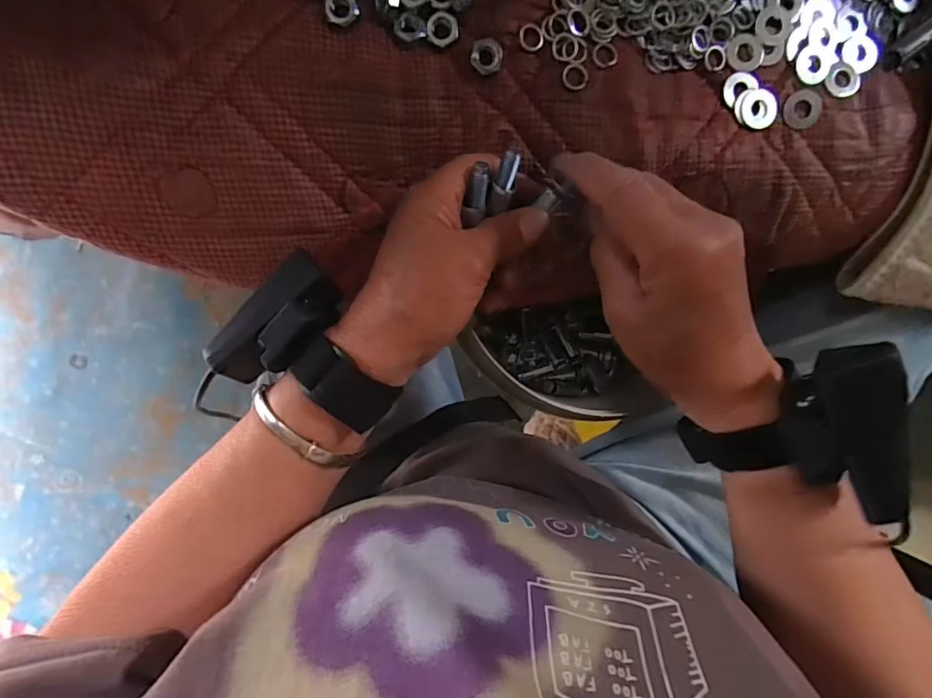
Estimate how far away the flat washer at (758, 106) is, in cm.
28.4
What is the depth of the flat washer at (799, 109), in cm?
28.7
